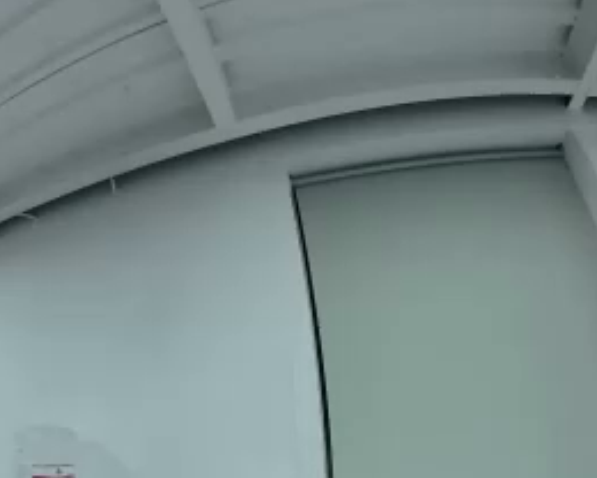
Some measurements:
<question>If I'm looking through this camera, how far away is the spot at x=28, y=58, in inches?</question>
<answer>51.4 in</answer>
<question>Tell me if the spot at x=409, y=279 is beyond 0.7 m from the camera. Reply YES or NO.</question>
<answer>YES</answer>
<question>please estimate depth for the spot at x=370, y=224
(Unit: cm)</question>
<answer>181.3 cm</answer>
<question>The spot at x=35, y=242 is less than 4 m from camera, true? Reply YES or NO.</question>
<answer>YES</answer>
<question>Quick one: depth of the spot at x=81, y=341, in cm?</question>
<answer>142.4 cm</answer>
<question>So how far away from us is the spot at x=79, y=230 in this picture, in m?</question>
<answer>1.782 m</answer>
